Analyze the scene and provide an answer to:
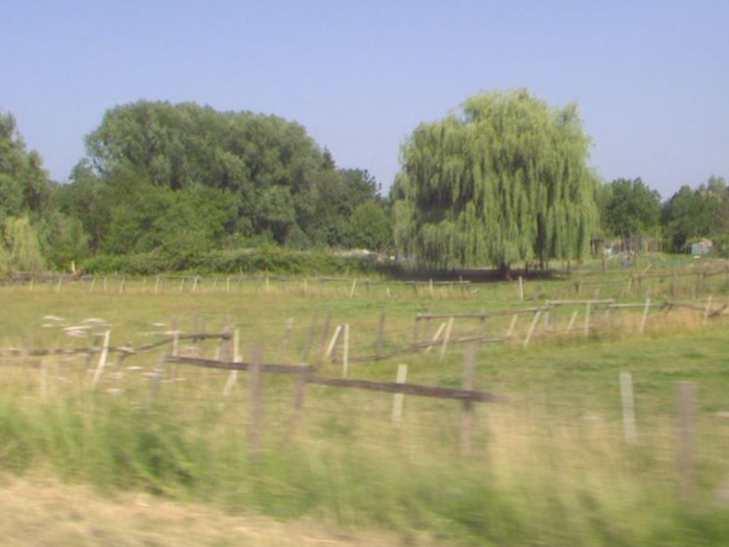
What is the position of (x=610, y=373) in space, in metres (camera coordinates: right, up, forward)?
(6.04, -2.34, 23.78)

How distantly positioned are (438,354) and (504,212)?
1584 inches

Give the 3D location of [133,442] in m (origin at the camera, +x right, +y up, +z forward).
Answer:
(-1.94, -1.37, 8.41)

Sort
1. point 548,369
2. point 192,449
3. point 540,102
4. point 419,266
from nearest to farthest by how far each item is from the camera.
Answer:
point 192,449
point 548,369
point 540,102
point 419,266

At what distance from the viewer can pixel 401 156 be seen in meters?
71.6

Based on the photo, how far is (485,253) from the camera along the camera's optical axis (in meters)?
67.1

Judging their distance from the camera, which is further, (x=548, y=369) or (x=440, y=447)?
(x=548, y=369)

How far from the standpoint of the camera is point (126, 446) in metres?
8.25

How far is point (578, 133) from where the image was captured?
6779 centimetres

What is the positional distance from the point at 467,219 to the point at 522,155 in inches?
218

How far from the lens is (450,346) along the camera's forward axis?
25942 millimetres

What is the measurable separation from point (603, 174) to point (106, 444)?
6181 cm

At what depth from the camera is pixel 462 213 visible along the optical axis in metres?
67.4

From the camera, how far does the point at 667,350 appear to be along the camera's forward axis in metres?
28.5

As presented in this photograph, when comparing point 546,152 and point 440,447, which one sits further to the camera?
point 546,152

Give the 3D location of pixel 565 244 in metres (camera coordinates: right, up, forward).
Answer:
(13.73, 1.86, 66.21)

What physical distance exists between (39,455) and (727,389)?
1625 cm

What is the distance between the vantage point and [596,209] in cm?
7261

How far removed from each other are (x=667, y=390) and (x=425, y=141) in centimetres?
5208

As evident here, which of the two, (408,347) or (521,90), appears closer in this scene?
(408,347)

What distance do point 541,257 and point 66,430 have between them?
6144cm

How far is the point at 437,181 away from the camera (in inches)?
2700

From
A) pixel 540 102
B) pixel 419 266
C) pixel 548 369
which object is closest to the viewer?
pixel 548 369
